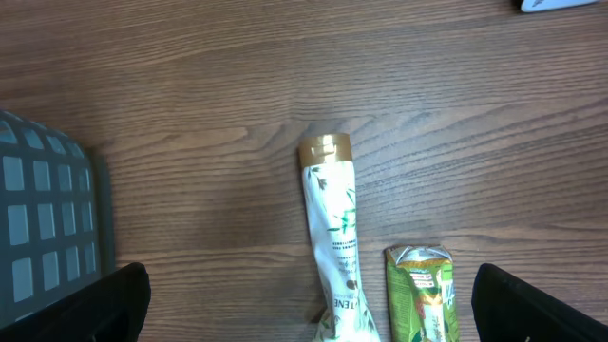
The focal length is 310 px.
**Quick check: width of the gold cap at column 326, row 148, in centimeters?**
The gold cap at column 326, row 148: about 2.4 cm.

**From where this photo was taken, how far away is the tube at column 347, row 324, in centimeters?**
It's roughly 24.8 cm from the lens.

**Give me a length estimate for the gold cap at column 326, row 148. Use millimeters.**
It measures roughly 46 mm.

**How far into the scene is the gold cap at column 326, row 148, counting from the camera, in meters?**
I'd estimate 0.268 m.

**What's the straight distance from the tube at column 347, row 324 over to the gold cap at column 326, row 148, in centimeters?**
14.5 cm

